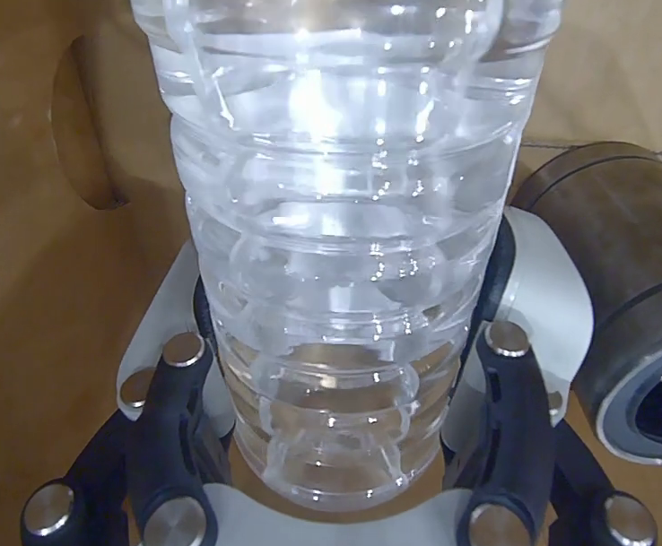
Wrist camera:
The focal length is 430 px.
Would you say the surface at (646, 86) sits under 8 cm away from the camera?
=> No
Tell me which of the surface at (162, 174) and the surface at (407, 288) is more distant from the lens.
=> It would be the surface at (162, 174).
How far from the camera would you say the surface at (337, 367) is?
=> 9 cm.
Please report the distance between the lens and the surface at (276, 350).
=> Its depth is about 9 cm.
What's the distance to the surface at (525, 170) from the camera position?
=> Roughly 13 cm.
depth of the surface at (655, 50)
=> The depth is 10 cm.
